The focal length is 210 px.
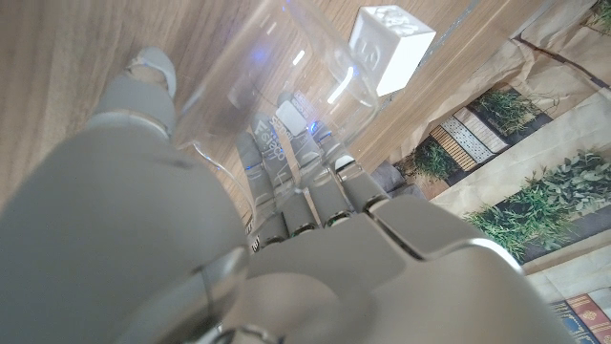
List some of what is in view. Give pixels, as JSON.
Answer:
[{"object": "beaker", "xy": [267, 86]}]

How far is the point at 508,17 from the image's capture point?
1.271 ft

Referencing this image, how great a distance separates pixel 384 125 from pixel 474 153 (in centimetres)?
23.6

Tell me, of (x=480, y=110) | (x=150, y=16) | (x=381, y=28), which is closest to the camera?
(x=150, y=16)

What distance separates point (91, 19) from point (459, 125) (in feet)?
2.03

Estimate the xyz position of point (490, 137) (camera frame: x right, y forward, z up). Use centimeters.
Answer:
(41.2, 46.5, 8.0)

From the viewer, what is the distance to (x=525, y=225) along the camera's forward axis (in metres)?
0.43

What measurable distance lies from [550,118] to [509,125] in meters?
0.06

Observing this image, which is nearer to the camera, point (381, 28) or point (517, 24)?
point (381, 28)

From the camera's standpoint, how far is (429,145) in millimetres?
535

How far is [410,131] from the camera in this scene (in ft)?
1.77

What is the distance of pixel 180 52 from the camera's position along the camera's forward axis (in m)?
0.14

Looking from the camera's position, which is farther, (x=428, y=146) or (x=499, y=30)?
(x=428, y=146)

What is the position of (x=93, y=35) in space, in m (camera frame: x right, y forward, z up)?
(-0.108, 0.111, 0.067)

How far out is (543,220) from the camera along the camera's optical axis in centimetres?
41.8

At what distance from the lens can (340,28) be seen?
0.644 feet

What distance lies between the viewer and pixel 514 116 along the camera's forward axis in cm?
44.6

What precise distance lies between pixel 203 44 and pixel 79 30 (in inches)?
2.36
